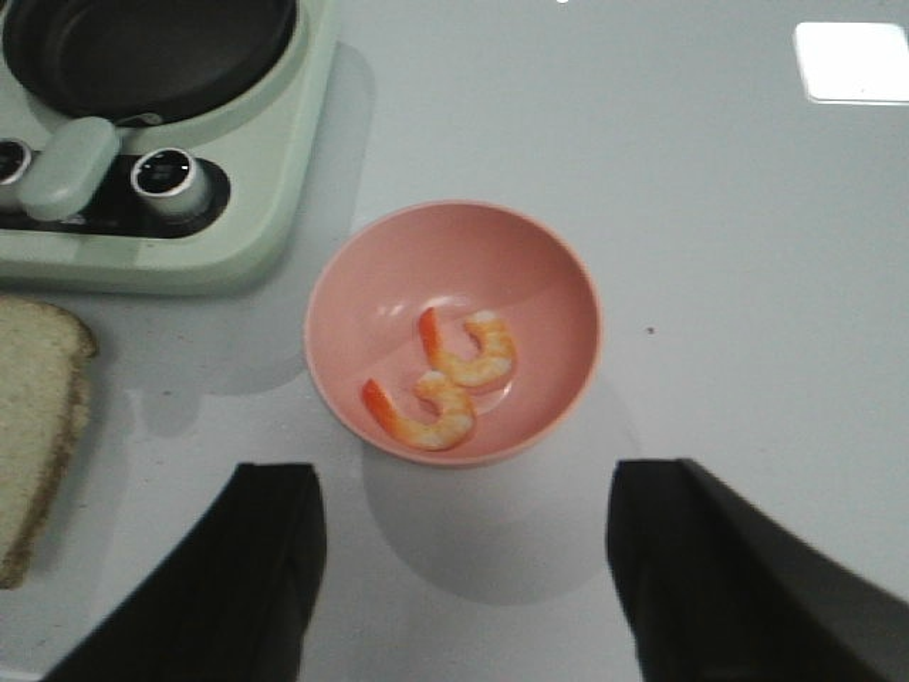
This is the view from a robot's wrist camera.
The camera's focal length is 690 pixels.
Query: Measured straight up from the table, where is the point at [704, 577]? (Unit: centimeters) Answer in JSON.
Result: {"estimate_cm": 23.6}
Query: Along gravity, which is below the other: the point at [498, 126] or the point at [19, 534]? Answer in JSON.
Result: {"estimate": "point at [498, 126]"}
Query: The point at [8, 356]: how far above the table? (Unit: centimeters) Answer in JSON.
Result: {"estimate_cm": 3.2}
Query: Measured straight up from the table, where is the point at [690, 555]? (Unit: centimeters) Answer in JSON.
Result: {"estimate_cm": 23.4}
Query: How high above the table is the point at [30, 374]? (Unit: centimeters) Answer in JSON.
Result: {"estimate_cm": 3.2}
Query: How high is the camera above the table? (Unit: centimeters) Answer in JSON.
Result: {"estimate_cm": 32.8}
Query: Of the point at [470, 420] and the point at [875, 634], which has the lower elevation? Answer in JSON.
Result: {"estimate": "point at [470, 420]"}
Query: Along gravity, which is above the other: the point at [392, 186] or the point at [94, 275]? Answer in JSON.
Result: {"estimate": "point at [94, 275]"}
